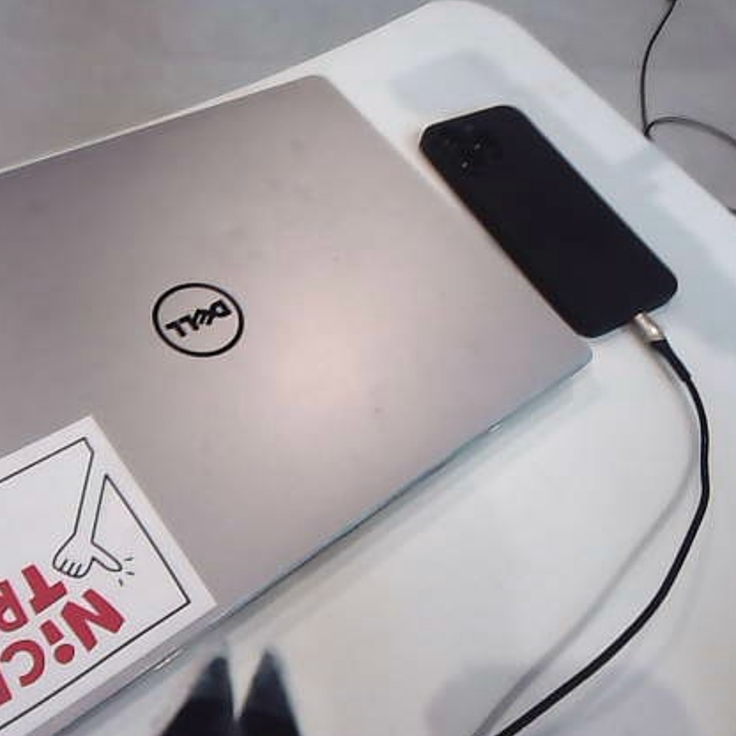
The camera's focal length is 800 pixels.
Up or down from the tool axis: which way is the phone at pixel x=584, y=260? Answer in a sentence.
In the gripper's own frame, the vertical direction toward the phone at pixel x=584, y=260 is down.
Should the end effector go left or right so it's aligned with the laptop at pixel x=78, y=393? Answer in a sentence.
To bring the tool in line with the laptop at pixel x=78, y=393, nudge it left.
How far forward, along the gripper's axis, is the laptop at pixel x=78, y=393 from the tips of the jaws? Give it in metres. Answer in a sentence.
The gripper's remaining advance to be level with the laptop at pixel x=78, y=393 is 0.211 m.
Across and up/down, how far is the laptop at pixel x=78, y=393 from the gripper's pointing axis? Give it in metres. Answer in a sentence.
The sideways and vertical offset from the gripper's axis to the laptop at pixel x=78, y=393 is 0.089 m left and 0.087 m down.
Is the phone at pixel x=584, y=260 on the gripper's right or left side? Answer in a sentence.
For alignment with the phone at pixel x=584, y=260, the direction of travel is right.
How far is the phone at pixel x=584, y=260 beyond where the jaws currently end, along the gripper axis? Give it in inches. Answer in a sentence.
In the pointing direction, the distance still to close between the jaws and the phone at pixel x=584, y=260 is 14.1 in.
